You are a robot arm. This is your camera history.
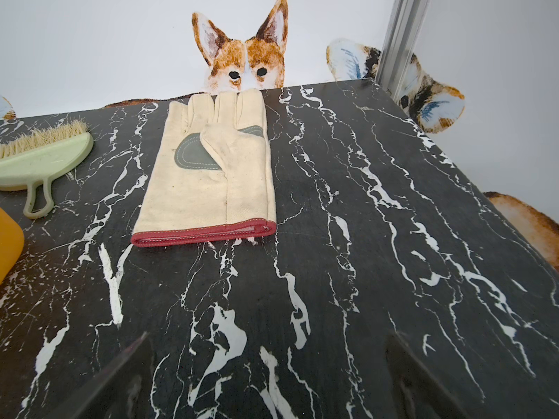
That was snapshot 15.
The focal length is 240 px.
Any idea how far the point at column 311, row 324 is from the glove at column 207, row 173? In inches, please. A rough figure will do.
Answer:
About 7 in.
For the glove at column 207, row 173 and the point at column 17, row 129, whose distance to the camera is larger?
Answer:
The point at column 17, row 129.
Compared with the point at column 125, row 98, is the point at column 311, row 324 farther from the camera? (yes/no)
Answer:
No.
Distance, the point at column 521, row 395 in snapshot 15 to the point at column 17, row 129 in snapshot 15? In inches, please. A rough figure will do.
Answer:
About 24 in.
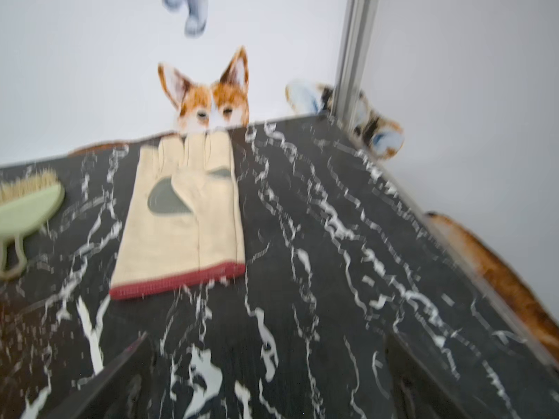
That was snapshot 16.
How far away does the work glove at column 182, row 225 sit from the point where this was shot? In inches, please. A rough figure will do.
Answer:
About 11 in.
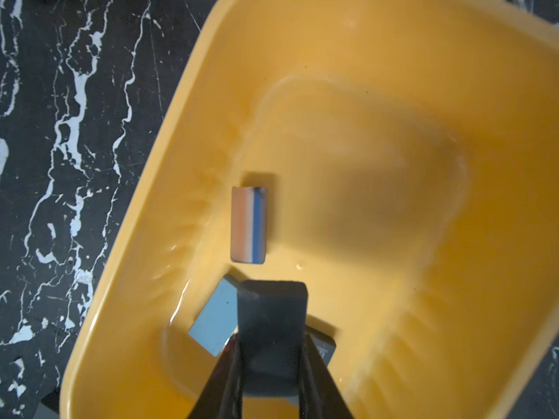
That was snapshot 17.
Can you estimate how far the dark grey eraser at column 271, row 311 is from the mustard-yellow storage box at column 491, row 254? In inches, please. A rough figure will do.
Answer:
About 5 in.
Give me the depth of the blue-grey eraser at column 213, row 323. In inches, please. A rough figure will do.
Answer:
About 6 in.
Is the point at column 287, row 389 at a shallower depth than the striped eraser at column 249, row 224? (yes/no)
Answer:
Yes.
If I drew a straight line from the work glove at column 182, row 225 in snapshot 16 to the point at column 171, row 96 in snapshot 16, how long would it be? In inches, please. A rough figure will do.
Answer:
About 10 in.
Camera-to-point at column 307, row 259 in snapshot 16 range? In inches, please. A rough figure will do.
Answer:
About 10 in.
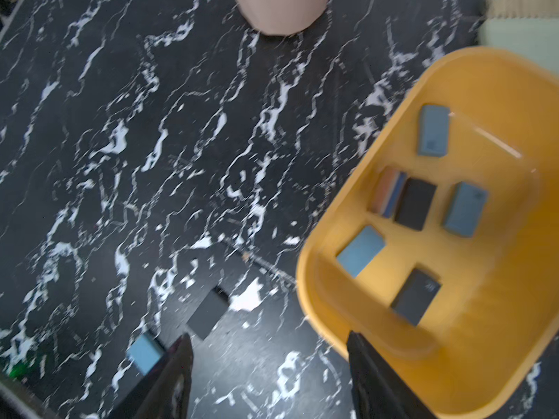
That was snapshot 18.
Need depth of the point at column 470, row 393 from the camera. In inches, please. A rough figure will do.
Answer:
About 7 in.
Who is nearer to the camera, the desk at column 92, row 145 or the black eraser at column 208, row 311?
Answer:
The black eraser.
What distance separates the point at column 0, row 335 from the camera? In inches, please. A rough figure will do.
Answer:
About 11 in.
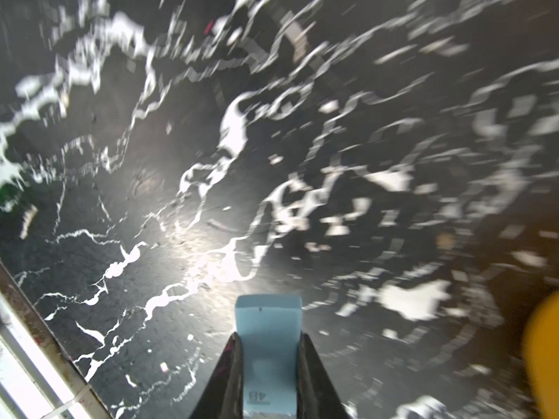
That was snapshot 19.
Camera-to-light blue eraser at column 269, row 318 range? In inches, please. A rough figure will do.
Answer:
About 3 in.
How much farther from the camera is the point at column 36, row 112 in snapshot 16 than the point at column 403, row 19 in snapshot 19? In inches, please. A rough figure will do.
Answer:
9 in.
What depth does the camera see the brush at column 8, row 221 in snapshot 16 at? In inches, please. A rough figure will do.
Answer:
About 11 in.
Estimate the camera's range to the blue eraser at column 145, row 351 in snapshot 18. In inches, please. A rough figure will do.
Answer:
About 10 in.
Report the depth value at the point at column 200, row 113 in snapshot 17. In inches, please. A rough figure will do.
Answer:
About 4 in.
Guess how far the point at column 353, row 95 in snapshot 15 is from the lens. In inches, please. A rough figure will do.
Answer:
About 15 in.
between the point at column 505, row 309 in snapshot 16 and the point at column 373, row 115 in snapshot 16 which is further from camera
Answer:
The point at column 373, row 115 in snapshot 16.
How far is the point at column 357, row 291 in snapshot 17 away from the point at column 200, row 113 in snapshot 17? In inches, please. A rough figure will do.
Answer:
About 5 in.
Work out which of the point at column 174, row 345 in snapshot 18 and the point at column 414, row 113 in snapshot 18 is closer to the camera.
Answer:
The point at column 174, row 345 in snapshot 18.
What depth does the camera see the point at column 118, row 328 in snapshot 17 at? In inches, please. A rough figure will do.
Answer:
About 4 in.
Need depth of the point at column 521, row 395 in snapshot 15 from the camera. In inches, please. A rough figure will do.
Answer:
About 6 in.
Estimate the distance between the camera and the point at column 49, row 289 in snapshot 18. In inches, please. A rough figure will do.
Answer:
About 11 in.
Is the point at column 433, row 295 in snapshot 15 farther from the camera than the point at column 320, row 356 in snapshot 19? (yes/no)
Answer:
Yes.
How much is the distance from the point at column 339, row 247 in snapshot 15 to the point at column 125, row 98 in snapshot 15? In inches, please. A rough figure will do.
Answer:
About 17 in.
